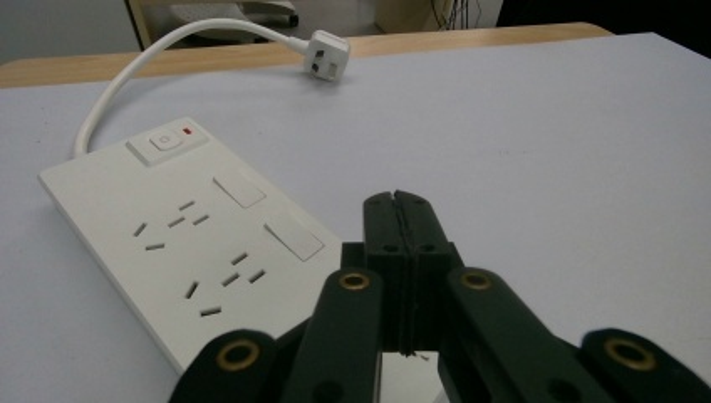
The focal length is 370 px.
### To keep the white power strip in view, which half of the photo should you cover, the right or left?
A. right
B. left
A

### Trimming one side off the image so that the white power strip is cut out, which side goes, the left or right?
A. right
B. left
B

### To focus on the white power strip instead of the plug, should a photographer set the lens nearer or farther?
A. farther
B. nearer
B

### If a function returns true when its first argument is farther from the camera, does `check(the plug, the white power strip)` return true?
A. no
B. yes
B

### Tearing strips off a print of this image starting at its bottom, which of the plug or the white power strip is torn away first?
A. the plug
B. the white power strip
B

